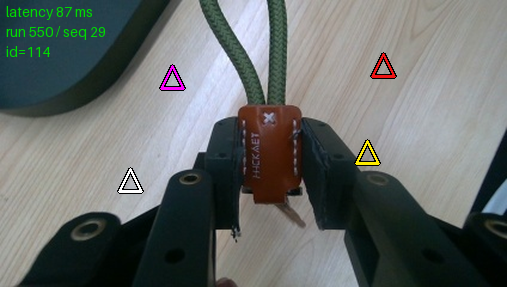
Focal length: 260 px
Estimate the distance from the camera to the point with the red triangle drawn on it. In camera coordinates, the point with the red triangle drawn on it has a depth of 20.7 cm.
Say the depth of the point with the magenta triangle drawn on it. The distance from the camera to the point with the magenta triangle drawn on it is 19.9 cm.
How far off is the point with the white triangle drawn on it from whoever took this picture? The distance between the lens and the point with the white triangle drawn on it is 19.1 cm.
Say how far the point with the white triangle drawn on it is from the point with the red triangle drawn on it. A straight line from the point with the white triangle drawn on it to the point with the red triangle drawn on it would be 21.6 cm long.
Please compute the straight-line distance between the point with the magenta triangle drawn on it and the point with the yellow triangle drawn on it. The distance separating the point with the magenta triangle drawn on it and the point with the yellow triangle drawn on it is roughly 16.1 cm.
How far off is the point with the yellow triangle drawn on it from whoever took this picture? Along the camera's viewing axis, the point with the yellow triangle drawn on it is 20.1 cm out.
